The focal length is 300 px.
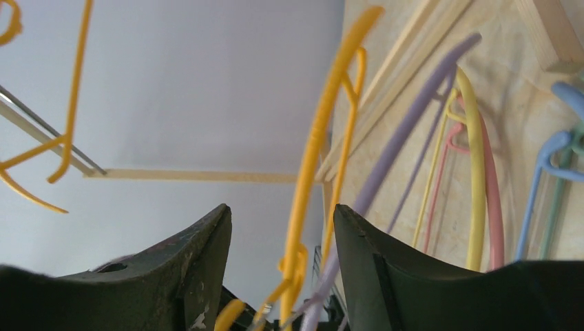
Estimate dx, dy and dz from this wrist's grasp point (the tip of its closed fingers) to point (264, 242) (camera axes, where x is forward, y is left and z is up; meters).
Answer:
(0.739, 0.080, -0.202)

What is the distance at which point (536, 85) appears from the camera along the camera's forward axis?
22.8 centimetres

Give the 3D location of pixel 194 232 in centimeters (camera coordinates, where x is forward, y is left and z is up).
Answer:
(10.2, 3.4, -2.2)

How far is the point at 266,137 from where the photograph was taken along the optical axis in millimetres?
815

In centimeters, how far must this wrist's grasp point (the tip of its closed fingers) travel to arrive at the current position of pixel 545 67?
20.5

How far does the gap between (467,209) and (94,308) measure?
12.75 inches

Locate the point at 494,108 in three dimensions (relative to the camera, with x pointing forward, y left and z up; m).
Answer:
(0.267, -0.183, 0.053)

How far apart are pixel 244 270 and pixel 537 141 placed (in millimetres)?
823

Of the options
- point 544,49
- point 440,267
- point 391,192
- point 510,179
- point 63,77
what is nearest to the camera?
point 440,267

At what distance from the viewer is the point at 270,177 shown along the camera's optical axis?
30.18 inches

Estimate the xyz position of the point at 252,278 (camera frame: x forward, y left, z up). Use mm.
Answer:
(912, 122, -341)

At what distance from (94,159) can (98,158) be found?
0.010 meters

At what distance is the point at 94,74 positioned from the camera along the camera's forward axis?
0.720m

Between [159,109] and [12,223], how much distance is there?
0.496 metres

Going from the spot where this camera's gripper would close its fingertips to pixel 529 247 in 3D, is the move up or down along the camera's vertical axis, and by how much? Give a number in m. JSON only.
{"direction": "down", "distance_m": 0.041}

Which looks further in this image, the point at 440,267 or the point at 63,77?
the point at 63,77

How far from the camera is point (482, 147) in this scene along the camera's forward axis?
0.823 ft

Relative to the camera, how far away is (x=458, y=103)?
314 mm

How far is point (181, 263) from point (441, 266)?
0.218 feet

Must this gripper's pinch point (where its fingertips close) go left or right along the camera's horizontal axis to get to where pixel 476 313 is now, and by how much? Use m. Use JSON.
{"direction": "right", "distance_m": 0.032}

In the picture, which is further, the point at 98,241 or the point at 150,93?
the point at 98,241

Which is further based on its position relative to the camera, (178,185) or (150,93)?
(178,185)

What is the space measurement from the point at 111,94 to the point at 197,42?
250 millimetres

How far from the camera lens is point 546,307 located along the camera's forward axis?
0.033m

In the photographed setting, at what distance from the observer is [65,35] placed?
2.270 ft

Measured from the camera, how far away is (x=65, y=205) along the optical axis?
0.786 metres

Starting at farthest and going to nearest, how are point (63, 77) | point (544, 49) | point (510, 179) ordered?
point (63, 77)
point (510, 179)
point (544, 49)
